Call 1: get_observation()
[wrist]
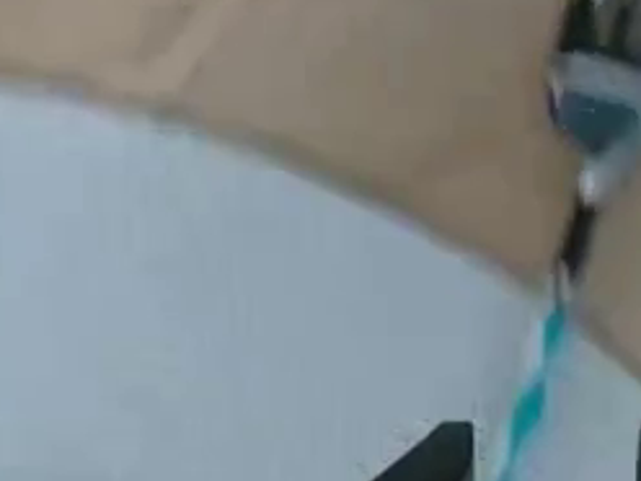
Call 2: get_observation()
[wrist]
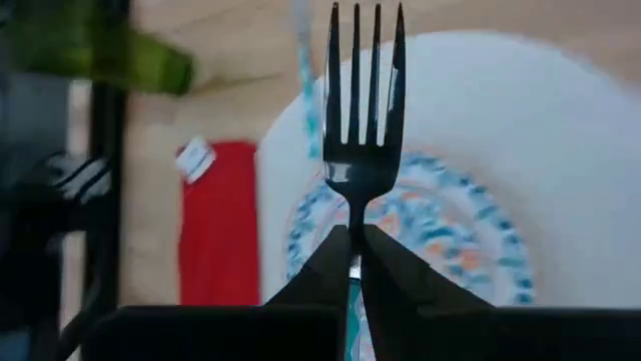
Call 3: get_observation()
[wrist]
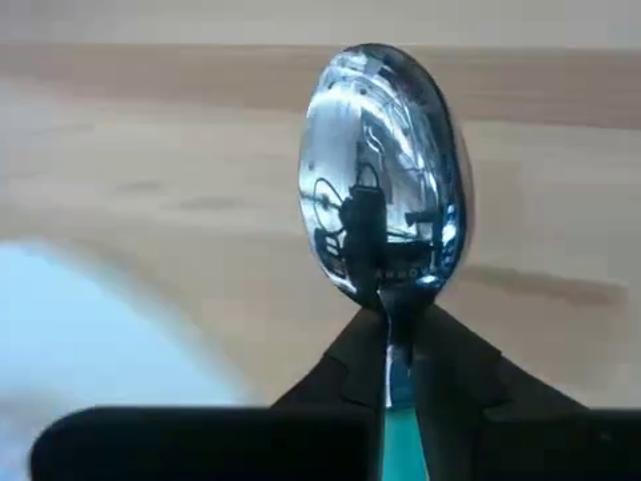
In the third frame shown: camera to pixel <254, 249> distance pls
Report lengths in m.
0.211
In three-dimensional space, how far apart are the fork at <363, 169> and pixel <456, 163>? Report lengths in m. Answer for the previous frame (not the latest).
0.154
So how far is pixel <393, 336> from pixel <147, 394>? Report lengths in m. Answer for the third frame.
0.190
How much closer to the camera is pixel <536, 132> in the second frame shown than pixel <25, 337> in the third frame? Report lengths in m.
0.044
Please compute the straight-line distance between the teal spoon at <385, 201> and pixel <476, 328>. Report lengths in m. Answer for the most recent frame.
0.112
